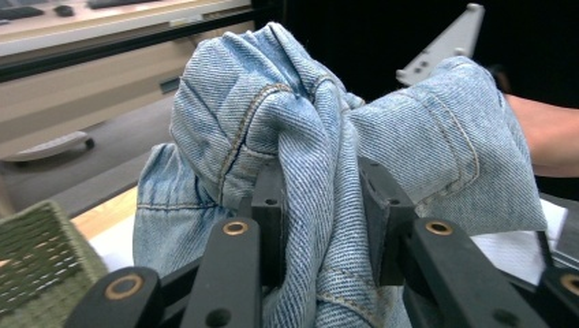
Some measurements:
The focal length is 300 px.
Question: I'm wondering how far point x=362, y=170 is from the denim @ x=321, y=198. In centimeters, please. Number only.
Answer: 1.9

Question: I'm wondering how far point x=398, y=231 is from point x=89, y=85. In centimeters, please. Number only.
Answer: 151.1

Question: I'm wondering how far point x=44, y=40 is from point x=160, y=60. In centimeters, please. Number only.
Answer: 43.7

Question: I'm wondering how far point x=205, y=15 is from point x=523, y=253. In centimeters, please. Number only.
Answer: 145.9

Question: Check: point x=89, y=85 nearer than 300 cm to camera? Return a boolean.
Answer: True

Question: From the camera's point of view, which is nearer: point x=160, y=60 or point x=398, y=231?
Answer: point x=398, y=231

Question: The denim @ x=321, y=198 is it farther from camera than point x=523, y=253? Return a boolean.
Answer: False

